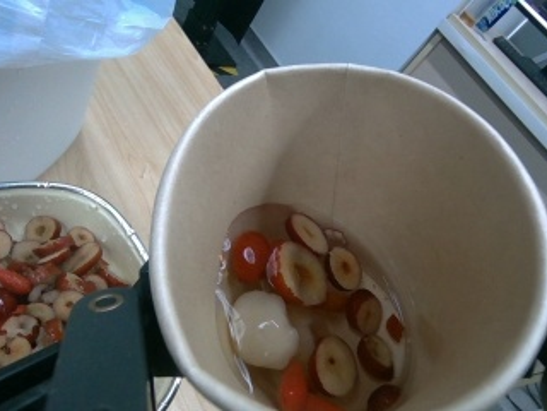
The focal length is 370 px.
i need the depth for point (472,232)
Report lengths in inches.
3.5 in, roughly.
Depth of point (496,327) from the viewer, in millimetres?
Approximately 72 mm.
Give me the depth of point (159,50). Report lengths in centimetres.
I'd estimate 53.3 cm.
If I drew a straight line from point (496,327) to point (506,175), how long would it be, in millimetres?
I get 33 mm.
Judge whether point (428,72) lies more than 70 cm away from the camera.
yes
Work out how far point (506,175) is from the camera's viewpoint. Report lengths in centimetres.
7.8 cm, roughly.
